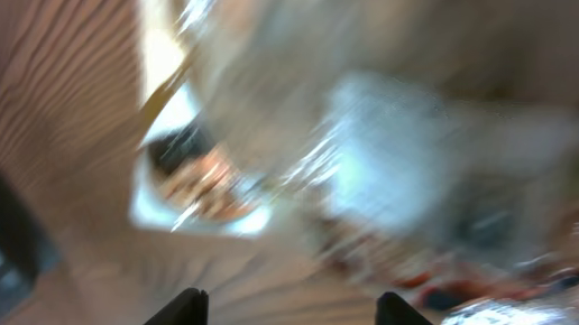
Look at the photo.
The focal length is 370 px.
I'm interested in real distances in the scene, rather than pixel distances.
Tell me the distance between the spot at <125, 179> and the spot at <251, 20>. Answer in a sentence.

A straight line from the spot at <125, 179> to the spot at <251, 20> would be 5.7 in long.

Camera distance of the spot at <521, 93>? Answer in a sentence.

The z-distance from the camera to the spot at <521, 93> is 3.5 in.

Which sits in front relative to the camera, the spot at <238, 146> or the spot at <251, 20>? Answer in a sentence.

In this photo, of the spot at <238, 146> and the spot at <251, 20>, the one closer to the camera is the spot at <251, 20>.

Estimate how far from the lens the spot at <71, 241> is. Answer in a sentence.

Measured from the camera, the spot at <71, 241> is 13.3 in away.

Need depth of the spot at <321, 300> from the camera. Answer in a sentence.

The distance from the camera to the spot at <321, 300> is 6.8 in.

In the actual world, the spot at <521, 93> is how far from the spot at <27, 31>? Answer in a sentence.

Taking depth into account, the spot at <521, 93> and the spot at <27, 31> are 9.3 in apart.

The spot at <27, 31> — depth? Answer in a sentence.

From where the picture was taken, the spot at <27, 31> is about 7.9 in away.

